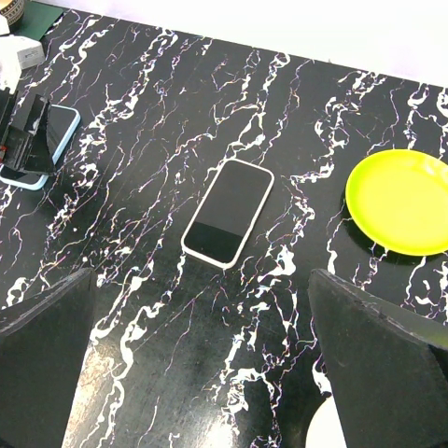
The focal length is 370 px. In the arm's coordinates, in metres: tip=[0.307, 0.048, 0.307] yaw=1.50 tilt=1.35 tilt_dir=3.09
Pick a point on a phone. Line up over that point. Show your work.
Phone: at (219, 228)
Going straight down, the gripper lands at: (226, 365)
Error right in the image ≈ -0.004 m
Error up in the image ≈ 0.166 m
Image right, in the arm's axes = (cos(yaw), sin(yaw)) = (cos(1.50), sin(1.50)) = (0.071, 0.997)
Image up, in the arm's axes = (-sin(yaw), cos(yaw)) = (-0.997, 0.071)
Move = error right × image right + error up × image up = -0.004 × (0.071, 0.997) + 0.166 × (-0.997, 0.071) = (-0.166, 0.008) m
New position = tip + move = (0.307, 0.048) + (-0.166, 0.008) = (0.141, 0.056) m
Length of the move = √((-0.166)² + 0.008²) = 0.166 m
Lined up before the move (within 0.02 m)? 0.166 ≥ 0.02, so no
